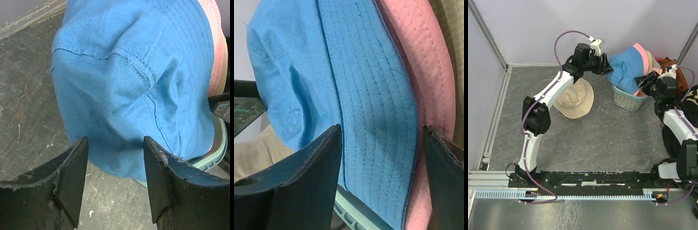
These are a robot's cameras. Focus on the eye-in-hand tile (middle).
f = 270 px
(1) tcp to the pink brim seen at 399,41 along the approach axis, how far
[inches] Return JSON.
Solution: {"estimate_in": 1.0}
